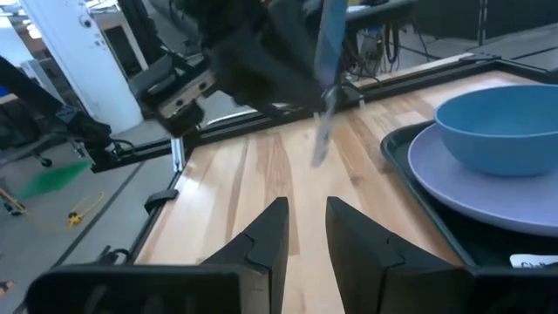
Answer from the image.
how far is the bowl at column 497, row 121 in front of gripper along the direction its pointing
275 mm.
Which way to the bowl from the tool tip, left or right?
Right.
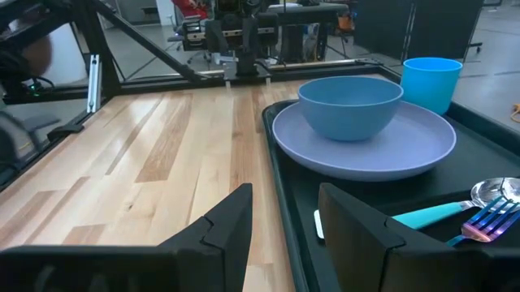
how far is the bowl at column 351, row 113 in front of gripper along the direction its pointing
233 mm.
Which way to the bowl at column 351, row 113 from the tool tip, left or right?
Right.
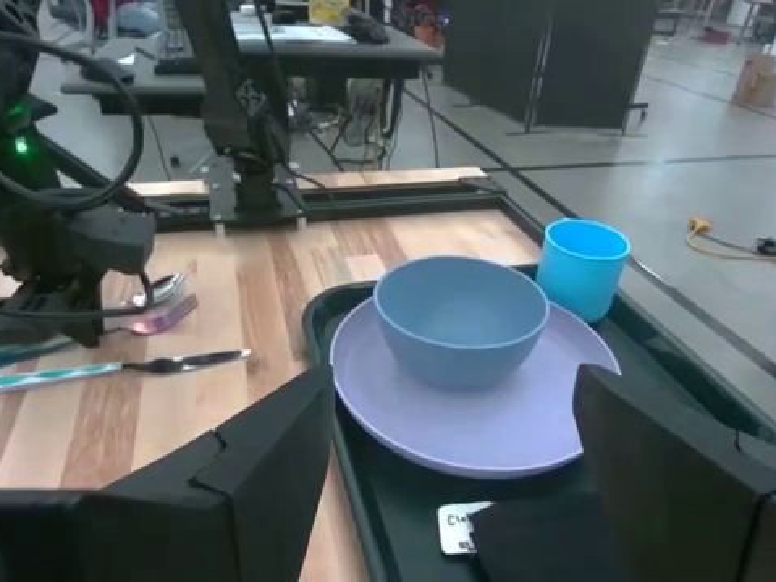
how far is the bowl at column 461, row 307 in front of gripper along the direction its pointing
381 mm.
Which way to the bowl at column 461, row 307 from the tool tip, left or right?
Right.
